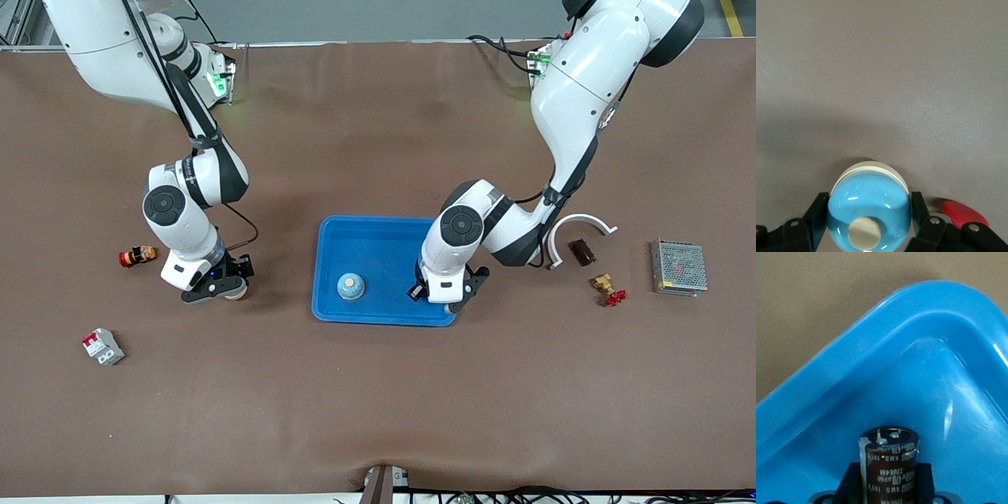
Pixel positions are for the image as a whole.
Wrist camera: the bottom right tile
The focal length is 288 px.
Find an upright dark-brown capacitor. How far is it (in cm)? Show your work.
Position in the image: (888, 485)
Edge pixels: (862, 480), (916, 480)
Apparent size = 916 - 862 = 54 px
Real size: about 2.7 cm
Distance = focal length * real size / apparent size = 288 * 2.7 / 54 = 14.4 cm
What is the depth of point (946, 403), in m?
0.157
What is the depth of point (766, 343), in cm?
14.8
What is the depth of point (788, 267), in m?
0.141
